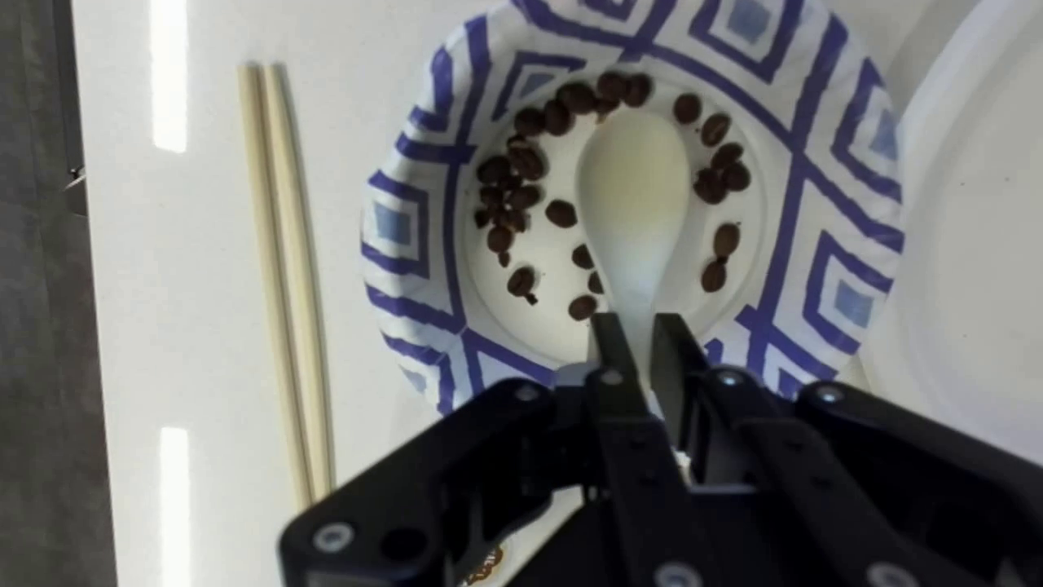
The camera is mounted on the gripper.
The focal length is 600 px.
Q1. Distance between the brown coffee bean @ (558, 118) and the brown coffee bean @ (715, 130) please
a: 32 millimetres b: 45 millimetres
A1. b: 45 millimetres

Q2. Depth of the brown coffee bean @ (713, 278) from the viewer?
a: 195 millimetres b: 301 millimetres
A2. a: 195 millimetres

